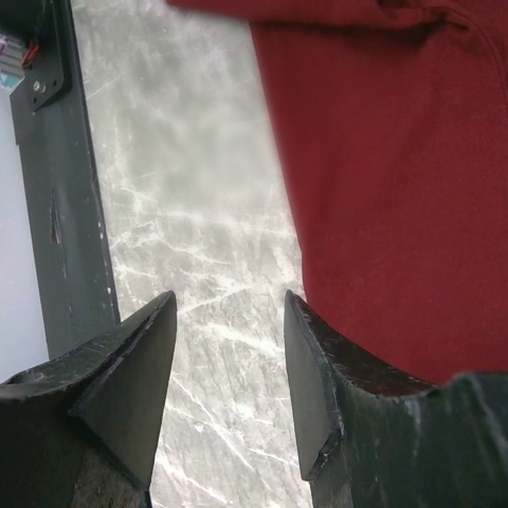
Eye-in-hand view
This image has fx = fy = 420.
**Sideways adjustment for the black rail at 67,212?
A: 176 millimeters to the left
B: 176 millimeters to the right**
A

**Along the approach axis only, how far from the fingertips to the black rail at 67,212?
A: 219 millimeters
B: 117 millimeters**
A

